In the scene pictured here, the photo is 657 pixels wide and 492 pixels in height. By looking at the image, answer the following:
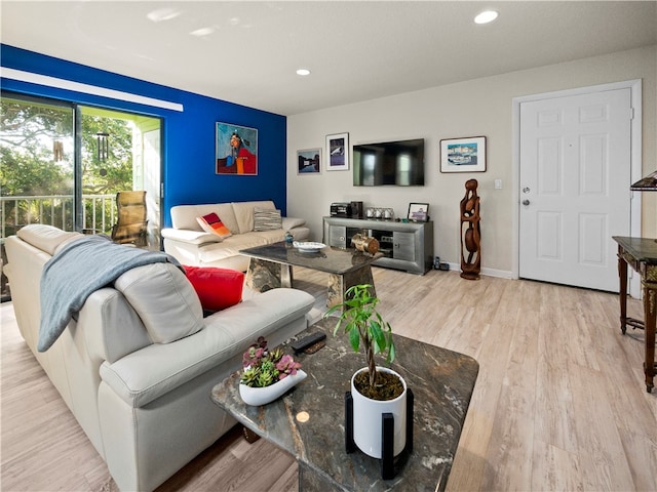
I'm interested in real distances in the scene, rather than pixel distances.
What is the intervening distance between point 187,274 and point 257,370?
28.7 inches

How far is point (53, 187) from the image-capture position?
11.2 feet

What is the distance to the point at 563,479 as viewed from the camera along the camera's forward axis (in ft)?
4.08

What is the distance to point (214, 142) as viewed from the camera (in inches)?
188

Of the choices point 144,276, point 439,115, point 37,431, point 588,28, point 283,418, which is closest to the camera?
point 283,418

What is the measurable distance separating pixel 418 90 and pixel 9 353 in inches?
189

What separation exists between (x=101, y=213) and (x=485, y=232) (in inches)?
182

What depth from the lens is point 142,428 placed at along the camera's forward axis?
41.2 inches

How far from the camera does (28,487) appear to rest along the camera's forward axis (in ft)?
4.03

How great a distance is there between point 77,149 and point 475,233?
444cm

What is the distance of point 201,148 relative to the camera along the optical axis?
15.2 ft

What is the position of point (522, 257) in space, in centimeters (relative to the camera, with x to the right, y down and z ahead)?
(224, 14, 384)

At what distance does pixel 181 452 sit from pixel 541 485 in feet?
4.32

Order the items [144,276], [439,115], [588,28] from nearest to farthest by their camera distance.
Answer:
1. [144,276]
2. [588,28]
3. [439,115]

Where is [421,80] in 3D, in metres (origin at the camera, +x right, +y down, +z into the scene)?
(1.11, -1.97, 3.96)

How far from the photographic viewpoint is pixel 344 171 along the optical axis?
17.1ft

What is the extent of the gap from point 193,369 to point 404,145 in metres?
4.08

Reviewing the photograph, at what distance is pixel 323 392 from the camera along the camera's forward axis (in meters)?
1.03

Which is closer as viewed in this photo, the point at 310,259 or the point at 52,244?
the point at 52,244

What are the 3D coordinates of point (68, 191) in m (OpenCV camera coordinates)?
(-2.74, -0.58, 3.50)

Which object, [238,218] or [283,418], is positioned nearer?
[283,418]

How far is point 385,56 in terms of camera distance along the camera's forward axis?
324 centimetres
